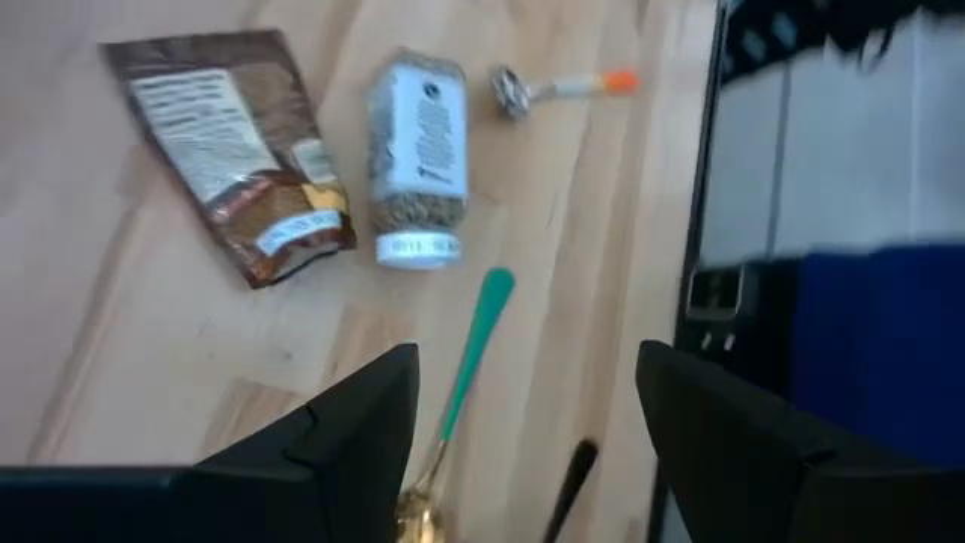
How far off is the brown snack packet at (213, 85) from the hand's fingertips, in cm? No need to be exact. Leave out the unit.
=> 21
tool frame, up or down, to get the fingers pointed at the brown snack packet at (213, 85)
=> up
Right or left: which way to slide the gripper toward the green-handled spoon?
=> left
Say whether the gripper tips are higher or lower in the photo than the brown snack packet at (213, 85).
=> lower
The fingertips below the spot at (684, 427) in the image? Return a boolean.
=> false
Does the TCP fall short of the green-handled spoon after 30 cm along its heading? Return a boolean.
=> false
